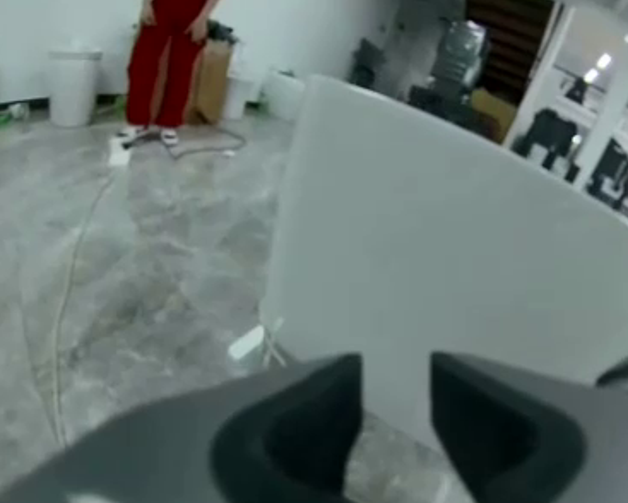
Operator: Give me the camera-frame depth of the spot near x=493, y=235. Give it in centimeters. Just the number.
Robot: 24.0
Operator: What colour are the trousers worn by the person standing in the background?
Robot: Red
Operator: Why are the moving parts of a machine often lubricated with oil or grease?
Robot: Lubrication reduces friction and wear between the moving parts.
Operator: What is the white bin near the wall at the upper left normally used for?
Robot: Holding rubbish
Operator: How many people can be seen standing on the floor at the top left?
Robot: There is one person, seen only in part.
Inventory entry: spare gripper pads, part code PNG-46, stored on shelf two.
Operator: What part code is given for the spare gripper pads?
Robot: PNG-46
